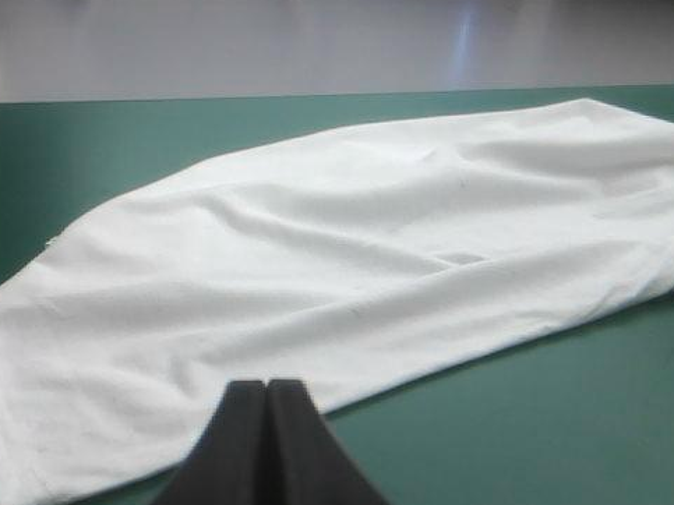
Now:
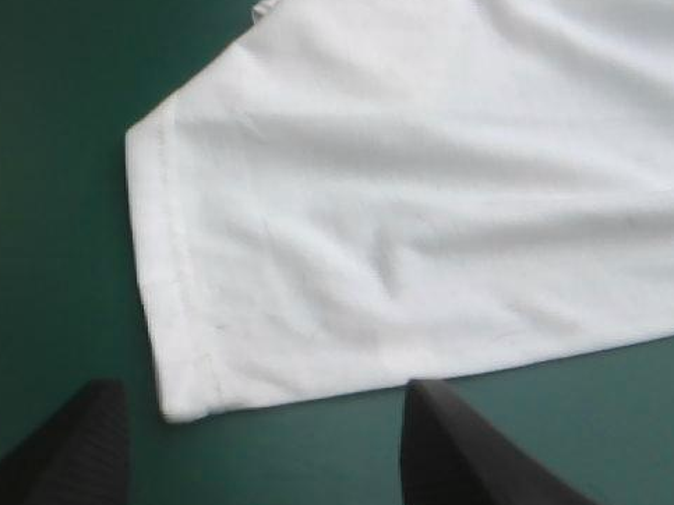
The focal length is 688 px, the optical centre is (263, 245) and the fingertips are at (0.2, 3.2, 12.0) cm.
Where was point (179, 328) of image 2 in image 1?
[1, 454]
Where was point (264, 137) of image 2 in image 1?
[64, 314]
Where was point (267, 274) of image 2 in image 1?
[80, 406]
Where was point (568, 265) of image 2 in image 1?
[324, 353]
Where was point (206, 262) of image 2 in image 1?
[24, 409]
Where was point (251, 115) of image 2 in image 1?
[51, 297]
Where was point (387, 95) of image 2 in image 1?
[160, 270]
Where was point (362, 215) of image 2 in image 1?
[156, 350]
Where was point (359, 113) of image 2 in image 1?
[140, 283]
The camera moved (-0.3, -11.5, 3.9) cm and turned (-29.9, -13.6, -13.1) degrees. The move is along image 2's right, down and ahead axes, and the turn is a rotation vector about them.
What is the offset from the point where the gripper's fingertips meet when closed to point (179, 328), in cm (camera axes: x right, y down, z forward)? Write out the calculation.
Match in image 1: (1, 454)
Lens distortion: small
With the camera's turn undone = (1, 454) rotated by (29.9, 13.6, 13.1) degrees = (180, 43)
Shift in y = 43 − 328 = -285 px
Pixels from centre = 43 − 245 = -202 px
Depth = (focal length × move down − pixels from centre × move ahead) / shift = (688 × (-11.5) − (-202) × 3.9) / (-285) = (-7912 − (-787.8)) / (-285) = -7124.2 / (-285) = 25.0 cm
Right of the camera = (x − centre x) × depth / focal length = (179 − 263) × 25.0 / 688 = -3.1 cm
Down from the camera = (y − centre y) × depth / focal length = (328 − 245) × 25.0 / 688 = 3.0 cm
From the fingertips = (right, down, depth) − fingertips = (-3.1, 3.0, 25.0) − (0.2, 3.2, 12.0) = (-3.3, -0.2, 13.0) cm
Is that point where the fingertips would close? no
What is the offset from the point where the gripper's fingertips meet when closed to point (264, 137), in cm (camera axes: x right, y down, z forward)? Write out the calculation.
Match in image 1: (64, 314)
Lens distortion: small
With the camera's turn undone = (64, 314) rotated by (29.9, 13.6, 13.1) degrees = (256, -90)
Shift in y = -90 − 137 = -227 px
Pixels from centre = -90 − 245 = -335 px
Depth = (focal length × move down − pixels from centre × move ahead) / shift = (688 × (-11.5) − (-335) × 3.9) / (-227) = (-7912 − (-1306.5)) / (-227) = -6605.5 / (-227) = 29.1 cm
Right of the camera = (x − centre x) × depth / focal length = (264 − 263) × 29.1 / 688 = 0.0 cm
Down from the camera = (y − centre y) × depth / focal length = (137 − 245) × 29.1 / 688 = -4.6 cm
From the fingertips = (right, down, depth) − fingertips = (0.0, -4.6, 29.1) − (0.2, 3.2, 12.0) = (-0.2, -7.8, 17.1) cm
Is that point where the fingertips would close? no
